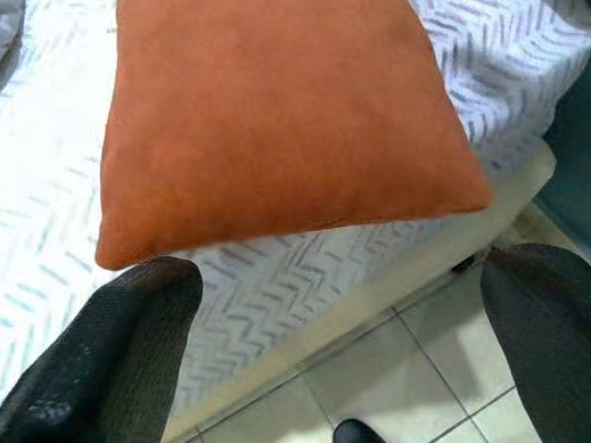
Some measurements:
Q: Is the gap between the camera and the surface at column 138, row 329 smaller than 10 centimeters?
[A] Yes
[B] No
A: [A] Yes
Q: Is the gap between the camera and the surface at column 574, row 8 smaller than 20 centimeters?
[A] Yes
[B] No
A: [B] No
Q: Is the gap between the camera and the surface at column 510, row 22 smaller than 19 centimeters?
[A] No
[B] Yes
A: [A] No
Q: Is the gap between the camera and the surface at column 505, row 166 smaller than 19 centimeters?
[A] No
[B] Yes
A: [A] No
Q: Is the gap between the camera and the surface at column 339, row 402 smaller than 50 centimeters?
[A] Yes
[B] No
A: [B] No
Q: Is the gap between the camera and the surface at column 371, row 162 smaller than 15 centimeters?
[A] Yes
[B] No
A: [B] No
